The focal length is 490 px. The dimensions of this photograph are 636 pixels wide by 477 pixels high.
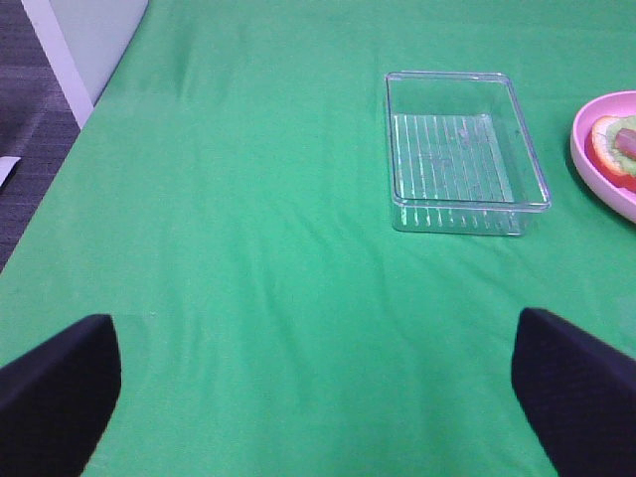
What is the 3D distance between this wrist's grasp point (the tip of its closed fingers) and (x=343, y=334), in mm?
278

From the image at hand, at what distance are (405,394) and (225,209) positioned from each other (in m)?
0.235

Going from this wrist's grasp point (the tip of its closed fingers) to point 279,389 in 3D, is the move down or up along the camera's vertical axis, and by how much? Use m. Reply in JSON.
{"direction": "down", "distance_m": 0.095}

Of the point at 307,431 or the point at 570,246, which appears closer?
the point at 307,431

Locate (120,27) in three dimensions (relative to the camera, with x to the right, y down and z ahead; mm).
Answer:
(-252, -244, 639)

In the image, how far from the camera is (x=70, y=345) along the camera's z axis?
3.89 inches

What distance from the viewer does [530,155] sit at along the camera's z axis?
1.527 ft

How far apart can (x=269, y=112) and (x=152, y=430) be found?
356mm

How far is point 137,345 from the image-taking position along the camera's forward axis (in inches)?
15.11

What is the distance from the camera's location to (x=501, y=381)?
36.9 cm

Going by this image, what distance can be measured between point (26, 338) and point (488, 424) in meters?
0.354

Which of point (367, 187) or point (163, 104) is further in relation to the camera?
point (163, 104)

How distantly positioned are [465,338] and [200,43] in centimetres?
50.8

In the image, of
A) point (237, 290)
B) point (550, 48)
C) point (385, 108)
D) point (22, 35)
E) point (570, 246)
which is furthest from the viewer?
point (22, 35)

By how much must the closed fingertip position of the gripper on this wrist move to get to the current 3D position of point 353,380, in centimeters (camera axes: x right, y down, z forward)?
(2.8, 9.1, 24.7)

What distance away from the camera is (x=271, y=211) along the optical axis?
47.3 centimetres

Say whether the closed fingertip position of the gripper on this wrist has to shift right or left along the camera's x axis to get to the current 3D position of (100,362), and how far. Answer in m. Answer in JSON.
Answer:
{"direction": "left", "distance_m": 0.048}

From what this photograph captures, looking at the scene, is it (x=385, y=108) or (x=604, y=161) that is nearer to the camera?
(x=604, y=161)

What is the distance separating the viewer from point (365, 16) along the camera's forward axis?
714mm

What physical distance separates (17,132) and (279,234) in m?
1.601

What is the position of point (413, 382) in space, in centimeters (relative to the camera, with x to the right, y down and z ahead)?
(7.3, 12.3, 36.7)

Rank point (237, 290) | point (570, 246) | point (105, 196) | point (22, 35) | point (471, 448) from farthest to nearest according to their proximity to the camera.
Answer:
1. point (22, 35)
2. point (105, 196)
3. point (570, 246)
4. point (237, 290)
5. point (471, 448)

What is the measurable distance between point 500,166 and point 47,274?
0.445 meters

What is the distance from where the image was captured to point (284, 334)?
15.37 inches

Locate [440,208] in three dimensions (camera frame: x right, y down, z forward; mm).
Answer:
(111, -7, 436)

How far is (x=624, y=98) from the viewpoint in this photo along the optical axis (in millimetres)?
546

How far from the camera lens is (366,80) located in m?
0.611
